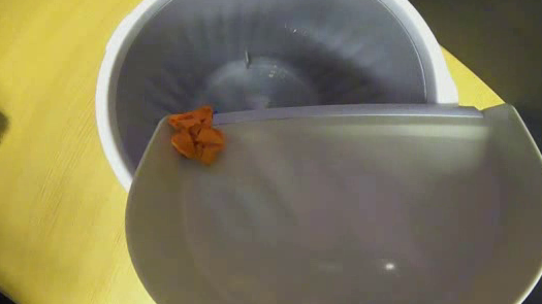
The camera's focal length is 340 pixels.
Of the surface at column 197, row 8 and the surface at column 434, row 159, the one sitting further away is the surface at column 197, row 8.
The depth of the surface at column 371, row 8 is twenty-four centimetres.
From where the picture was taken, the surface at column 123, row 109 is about twenty-two centimetres away.
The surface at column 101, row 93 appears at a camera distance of twenty centimetres.
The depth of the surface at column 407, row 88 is twenty-five centimetres.
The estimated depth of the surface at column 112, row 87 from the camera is twenty centimetres.
